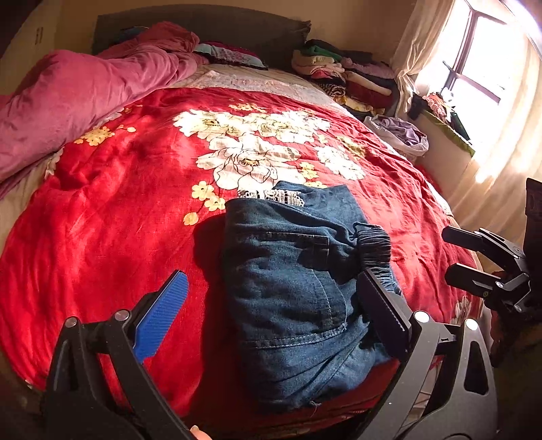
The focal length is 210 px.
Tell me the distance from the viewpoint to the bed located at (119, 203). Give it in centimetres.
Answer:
19.8 cm.
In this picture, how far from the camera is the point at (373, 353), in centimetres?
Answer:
13.3 cm.
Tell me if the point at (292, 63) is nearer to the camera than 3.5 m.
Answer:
Yes.
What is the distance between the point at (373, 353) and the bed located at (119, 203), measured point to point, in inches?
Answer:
11.9 in.
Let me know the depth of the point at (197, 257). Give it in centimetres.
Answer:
18.5 cm.
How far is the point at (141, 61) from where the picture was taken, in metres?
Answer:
0.454 m.
